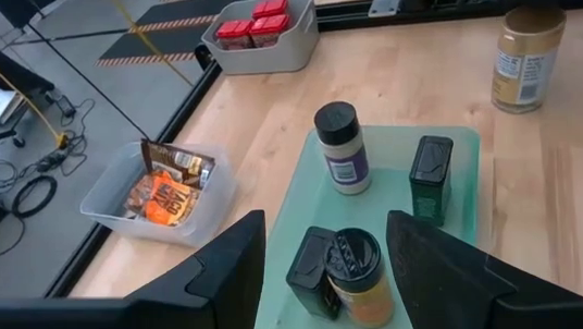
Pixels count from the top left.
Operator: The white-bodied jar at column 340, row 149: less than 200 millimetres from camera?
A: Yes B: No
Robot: B
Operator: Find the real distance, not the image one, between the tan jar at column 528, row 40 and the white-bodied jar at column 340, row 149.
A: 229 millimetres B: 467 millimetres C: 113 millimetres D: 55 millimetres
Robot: A
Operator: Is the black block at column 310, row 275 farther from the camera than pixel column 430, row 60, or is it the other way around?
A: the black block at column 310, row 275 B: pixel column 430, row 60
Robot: B
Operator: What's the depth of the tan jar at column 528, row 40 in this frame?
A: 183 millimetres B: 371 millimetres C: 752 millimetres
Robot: B
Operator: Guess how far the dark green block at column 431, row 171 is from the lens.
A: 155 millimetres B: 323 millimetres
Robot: B
